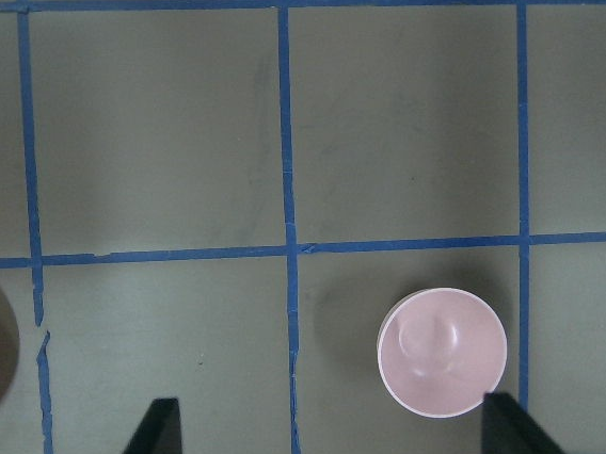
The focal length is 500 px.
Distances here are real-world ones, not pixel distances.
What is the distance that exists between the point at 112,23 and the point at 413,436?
504mm

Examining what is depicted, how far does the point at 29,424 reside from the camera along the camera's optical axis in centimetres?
47.5

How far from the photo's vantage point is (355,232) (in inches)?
19.39

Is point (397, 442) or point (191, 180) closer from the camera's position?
point (191, 180)

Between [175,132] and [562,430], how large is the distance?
50.2 centimetres

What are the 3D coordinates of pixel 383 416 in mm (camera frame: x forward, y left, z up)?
(508, -82, -194)

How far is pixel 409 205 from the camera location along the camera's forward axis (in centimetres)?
49.5

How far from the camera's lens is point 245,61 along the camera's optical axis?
0.472 m

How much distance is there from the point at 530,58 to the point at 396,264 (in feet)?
0.803

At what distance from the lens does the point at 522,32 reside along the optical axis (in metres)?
0.494

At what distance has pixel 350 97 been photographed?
1.585ft

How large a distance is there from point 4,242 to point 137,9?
25.4 centimetres

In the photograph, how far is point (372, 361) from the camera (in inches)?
19.83

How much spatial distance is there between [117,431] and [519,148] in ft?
1.601

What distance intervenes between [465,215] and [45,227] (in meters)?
0.410

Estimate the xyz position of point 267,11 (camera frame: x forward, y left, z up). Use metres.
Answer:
(0.471, 0.034, 0.206)

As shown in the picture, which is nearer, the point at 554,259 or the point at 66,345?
the point at 66,345

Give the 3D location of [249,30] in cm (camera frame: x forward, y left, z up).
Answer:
(47.1, 5.1, 18.7)

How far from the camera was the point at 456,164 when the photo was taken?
497mm

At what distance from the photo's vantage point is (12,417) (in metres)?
0.473
